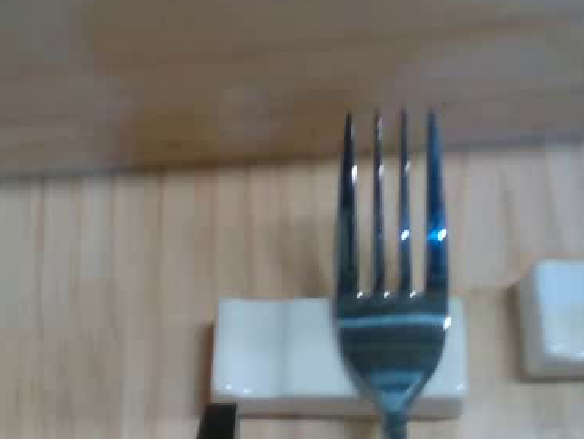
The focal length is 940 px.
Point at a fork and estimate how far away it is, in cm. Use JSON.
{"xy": [392, 331], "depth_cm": 26.8}
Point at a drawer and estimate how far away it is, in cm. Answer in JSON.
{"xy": [93, 151], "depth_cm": 30.7}
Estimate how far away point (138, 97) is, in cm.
28.1
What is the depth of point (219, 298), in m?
0.302
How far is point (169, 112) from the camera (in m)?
0.289
